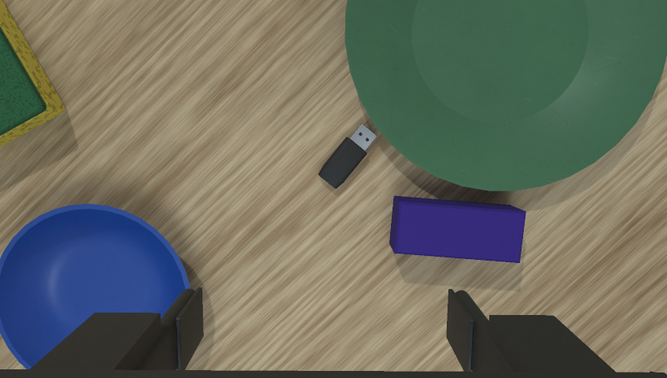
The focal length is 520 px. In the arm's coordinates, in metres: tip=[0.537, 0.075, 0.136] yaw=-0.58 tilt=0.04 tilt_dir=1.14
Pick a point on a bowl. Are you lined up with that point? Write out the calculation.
Bowl: at (81, 275)
Spot straight below the gripper: (327, 213)
Error right in the picture ≈ -0.154 m
Error up in the picture ≈ -0.041 m
Picture right, in the arm's axes = (cos(yaw), sin(yaw)) = (cos(-0.58), sin(-0.58)) = (0.836, -0.548)
Picture up, in the arm's axes = (-sin(yaw), cos(yaw)) = (0.548, 0.836)
Move = error right · picture right + error up · picture up = -0.154 · (0.836, -0.548) + (-0.041) · (0.548, 0.836) = (-0.151, 0.050) m
Goal = tip + move = (0.537, 0.075) + (-0.151, 0.050) = (0.386, 0.125) m
Length of the move = √((-0.151)² + 0.050²) = 0.159 m
Lined up (within 0.02 m)? 0.159 ≥ 0.02, so no
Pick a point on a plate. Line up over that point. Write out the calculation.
Plate: at (505, 82)
Spot straight below the gripper: (327, 213)
Error right in the picture ≈ 0.106 m
Error up in the picture ≈ 0.081 m
Picture right, in the arm's axes = (cos(yaw), sin(yaw)) = (cos(-0.58), sin(-0.58)) = (0.836, -0.548)
Picture up, in the arm's axes = (-sin(yaw), cos(yaw)) = (0.548, 0.836)
Move = error right · picture right + error up · picture up = 0.106 · (0.836, -0.548) + 0.081 · (0.548, 0.836) = (0.133, 0.010) m
Goal = tip + move = (0.537, 0.075) + (0.133, 0.010) = (0.670, 0.085) m
Length of the move = √(0.133² + 0.010²) = 0.133 m
Lined up already (within 0.02 m)? 0.133 ≥ 0.02, so no
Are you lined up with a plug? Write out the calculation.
Plug: at (347, 157)
Spot straight below the gripper: (327, 213)
Error right in the picture ≈ 0.011 m
Error up in the picture ≈ 0.035 m
Picture right, in the arm's axes = (cos(yaw), sin(yaw)) = (cos(-0.58), sin(-0.58)) = (0.836, -0.548)
Picture up, in the arm's axes = (-sin(yaw), cos(yaw)) = (0.548, 0.836)
Move = error right · picture right + error up · picture up = 0.011 · (0.836, -0.548) + 0.035 · (0.548, 0.836) = (0.028, 0.023) m
Goal = tip + move = (0.537, 0.075) + (0.028, 0.023) = (0.565, 0.098) m
Length of the move = √(0.028² + 0.023²) = 0.036 m
Lined up (within 0.02 m)? 0.036 ≥ 0.02, so no
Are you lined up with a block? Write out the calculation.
Block: at (457, 229)
Spot straight below the gripper: (327, 213)
Error right in the picture ≈ 0.074 m
Error up in the picture ≈ -0.004 m
Picture right, in the arm's axes = (cos(yaw), sin(yaw)) = (cos(-0.58), sin(-0.58)) = (0.836, -0.548)
Picture up, in the arm's axes = (-sin(yaw), cos(yaw)) = (0.548, 0.836)
Move = error right · picture right + error up · picture up = 0.074 · (0.836, -0.548) + (-0.004) · (0.548, 0.836) = (0.060, -0.044) m
Goal = tip + move = (0.537, 0.075) + (0.060, -0.044) = (0.597, 0.031) m
Length of the move = √(0.060² + (-0.044)²) = 0.074 m
Lined up (within 0.02 m)? 0.074 ≥ 0.02, so no
